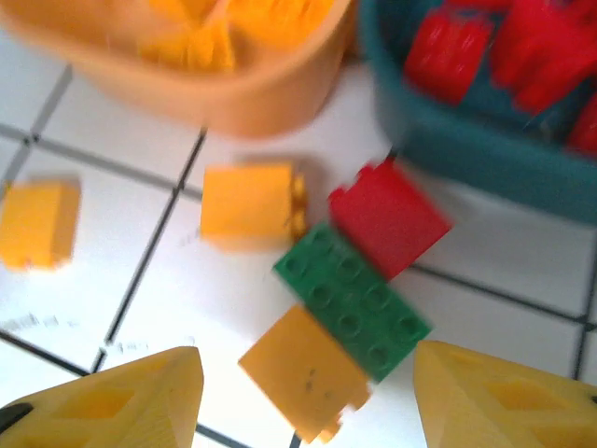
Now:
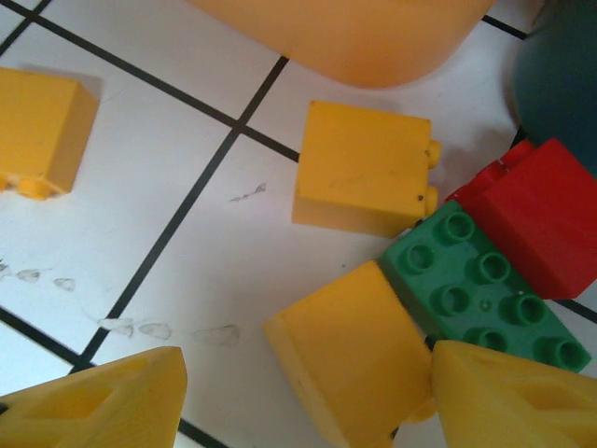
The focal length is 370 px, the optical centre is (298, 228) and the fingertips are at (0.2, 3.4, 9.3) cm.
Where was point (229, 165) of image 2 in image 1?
[174, 218]
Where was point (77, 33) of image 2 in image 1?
[62, 144]
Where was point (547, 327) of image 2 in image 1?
[392, 307]
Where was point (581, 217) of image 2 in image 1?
[400, 219]
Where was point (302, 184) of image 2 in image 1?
[205, 230]
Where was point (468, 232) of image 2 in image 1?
[327, 244]
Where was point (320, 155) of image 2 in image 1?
[214, 207]
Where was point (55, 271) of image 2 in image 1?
[66, 316]
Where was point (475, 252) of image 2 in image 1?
[335, 258]
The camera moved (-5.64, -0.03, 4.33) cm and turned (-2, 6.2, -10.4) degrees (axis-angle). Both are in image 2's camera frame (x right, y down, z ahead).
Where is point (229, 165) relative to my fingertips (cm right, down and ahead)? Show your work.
In image 1: (174, 218)
Lens distortion: small
Corrected for the turn = (174, 218) rotated by (2, -6.2, 10.4) degrees = (133, 177)
Shift in x = 133 - 229 = -96 px
Pixels from centre = 133 - 298 = -165 px
Depth = (focal length * move right - pixels from centre * move ahead) / shift = (370 * (-5.64) - (-165) * 4.33) / (-96) = (-2086.8 - (-714.45)) / (-96) = -1372.35 / (-96) = 14.3 cm
Right of the camera = (x - centre x) * depth / focal length = (229 - 298) * 14.3 / 370 = -2.7 cm
Down from the camera = (y - centre y) * depth / focal length = (165 - 228) * 14.3 / 370 = -2.4 cm
From the fingertips = (right, down, depth) - fingertips = (-2.7, -2.4, 14.3) - (0.2, 3.4, 9.3) = (-2.9, -5.8, 5.0) cm
Between the fingers? no
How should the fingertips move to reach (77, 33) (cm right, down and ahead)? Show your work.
In image 1: (62, 144)
Lens distortion: small
Corrected for the turn = (62, 144) rotated by (2, -6.2, 10.4) degrees = (21, 74)
Shift in x = 21 - 77 = -56 px
Pixels from centre = 21 - 298 = -277 px
Depth = (focal length * move right - pixels from centre * move ahead) / shift = (370 * (-5.64) - (-277) * 4.33) / (-56) = (-2086.8 - (-1199.41)) / (-56) = -887.39 / (-56) = 15.8 cm
Right of the camera ~ -9.5 cm
Down from the camera ~ -8.4 cm
From the fingertips = (right, down, depth) - fingertips = (-9.5, -8.4, 15.8) - (0.2, 3.4, 9.3) = (-9.7, -11.8, 6.5) cm
Between the fingers? no
